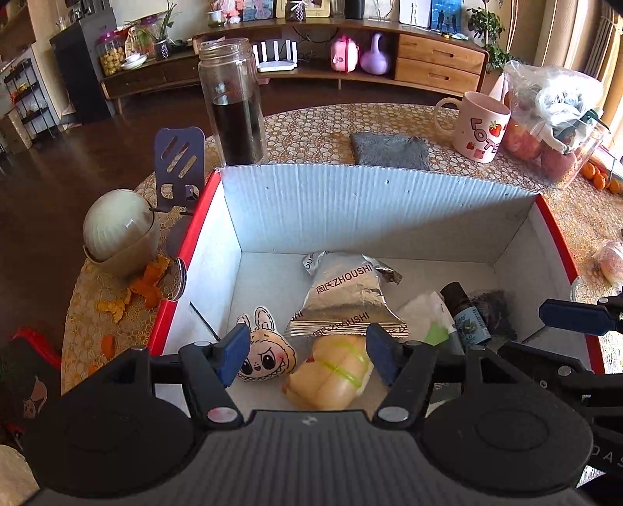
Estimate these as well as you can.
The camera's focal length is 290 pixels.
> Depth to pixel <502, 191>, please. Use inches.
Estimated at 8 in.
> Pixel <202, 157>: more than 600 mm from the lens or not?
nope
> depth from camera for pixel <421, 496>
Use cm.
4 cm or so.
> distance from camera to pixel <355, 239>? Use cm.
It's roughly 27 cm from the lens.
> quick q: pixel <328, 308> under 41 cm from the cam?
yep
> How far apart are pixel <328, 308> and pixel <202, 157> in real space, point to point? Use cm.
Straight line: 17 cm.
